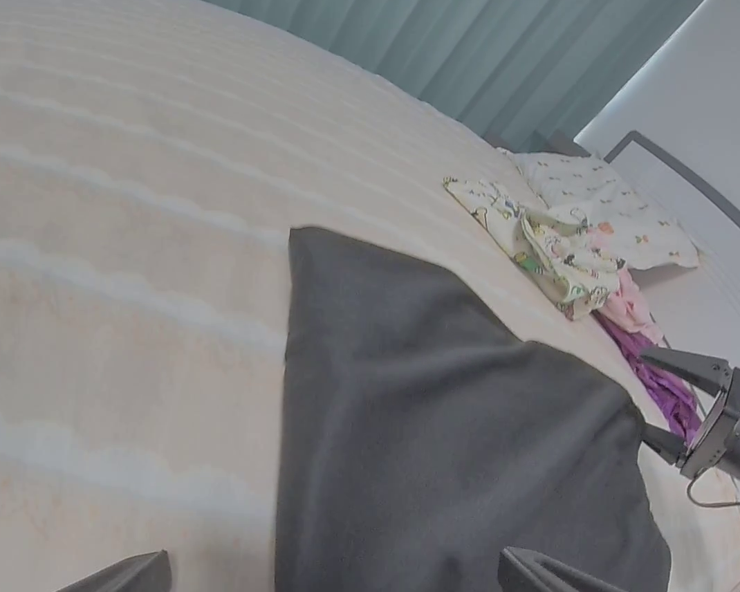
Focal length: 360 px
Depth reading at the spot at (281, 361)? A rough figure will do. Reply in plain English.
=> In camera coordinates, the spot at (281, 361) has a depth of 15 centimetres.
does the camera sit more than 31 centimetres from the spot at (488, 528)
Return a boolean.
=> false
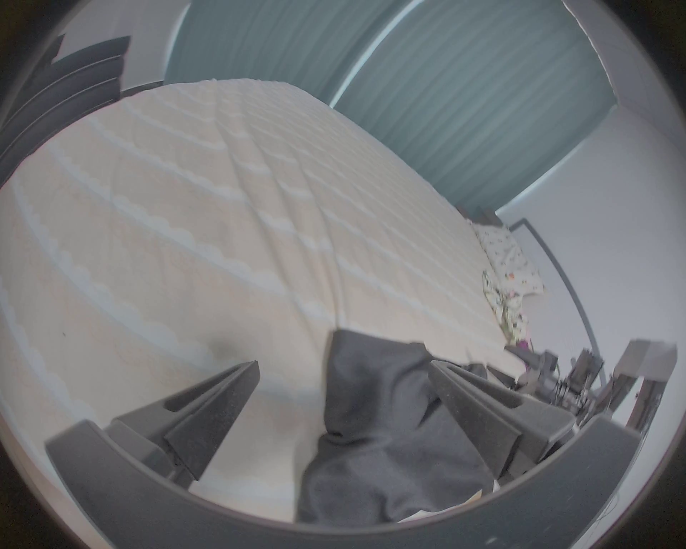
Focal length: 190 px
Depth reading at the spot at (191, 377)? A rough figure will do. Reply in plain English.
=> In camera coordinates, the spot at (191, 377) has a depth of 9 centimetres.
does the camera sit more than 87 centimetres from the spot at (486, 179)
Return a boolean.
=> true
